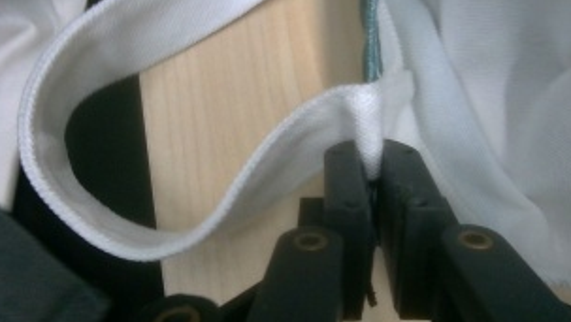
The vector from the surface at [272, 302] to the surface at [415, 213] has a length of 3 cm.
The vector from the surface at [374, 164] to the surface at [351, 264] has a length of 3 cm.
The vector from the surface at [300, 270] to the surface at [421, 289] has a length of 3 cm.
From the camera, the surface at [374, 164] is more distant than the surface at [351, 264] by 2 cm.
